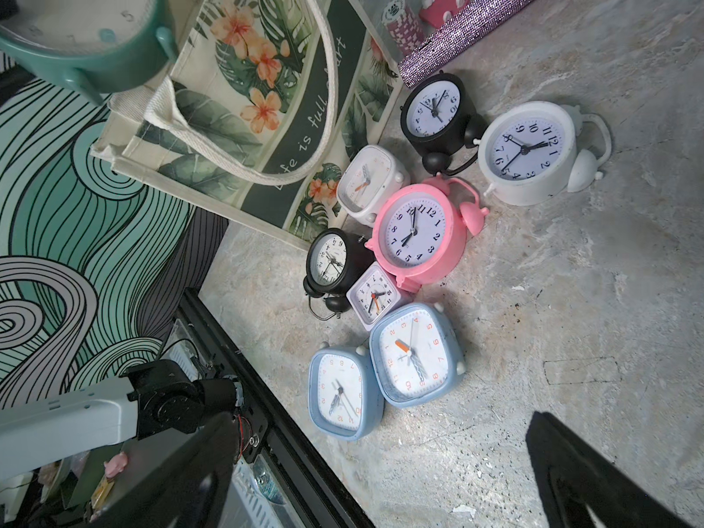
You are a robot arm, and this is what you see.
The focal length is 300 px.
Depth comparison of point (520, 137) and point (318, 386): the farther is point (318, 386).
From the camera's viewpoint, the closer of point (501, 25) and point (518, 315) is point (518, 315).
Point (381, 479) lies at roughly 33.5 cm from the camera.
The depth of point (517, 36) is 35.0 cm.
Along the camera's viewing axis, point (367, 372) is 33.1 cm out.
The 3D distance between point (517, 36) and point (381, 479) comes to 52.1 cm.
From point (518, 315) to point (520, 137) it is 16.9 cm.
